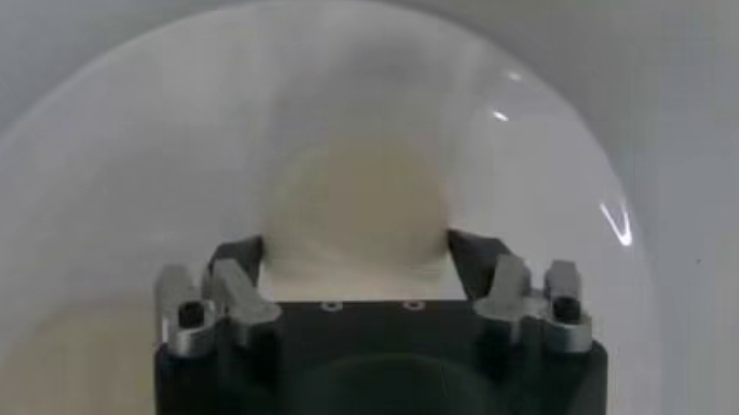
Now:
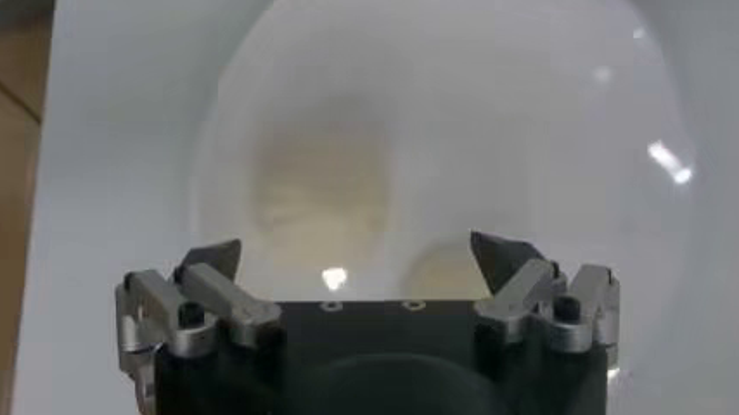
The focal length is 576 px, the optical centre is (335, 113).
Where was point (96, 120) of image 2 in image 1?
out of view
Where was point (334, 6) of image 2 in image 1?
[132, 116]
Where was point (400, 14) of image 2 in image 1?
[235, 124]
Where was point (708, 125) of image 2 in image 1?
[671, 249]
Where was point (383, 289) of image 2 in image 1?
out of view
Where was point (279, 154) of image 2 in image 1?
[55, 330]
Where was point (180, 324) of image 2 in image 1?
on the gripper
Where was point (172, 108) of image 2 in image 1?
out of view
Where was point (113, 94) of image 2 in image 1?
out of view
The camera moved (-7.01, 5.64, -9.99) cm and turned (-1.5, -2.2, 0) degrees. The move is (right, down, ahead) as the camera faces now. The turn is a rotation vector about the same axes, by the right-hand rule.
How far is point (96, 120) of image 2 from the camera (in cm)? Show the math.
Same point in image 1: out of view, so can't triangulate
Depth by eye: about 31.8 cm
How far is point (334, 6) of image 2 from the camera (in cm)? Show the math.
Same point in image 1: (132, 116)
Lens distortion: small
Corrected for the turn = (132, 116) rotated by (1.5, 2.2, 0) degrees = (157, 101)
Shift in x = 157 - 334 = -177 px
Pixels from centre = 157 - 335 = -178 px
Depth = (focal length * move right - pixels from centre * move ahead) / shift = (576 * (-7.01) - (-178) * (-9.99)) / (-177) = (-4037.76 - 1778.22) / (-177) = -5815.98 / (-177) = 32.9 cm
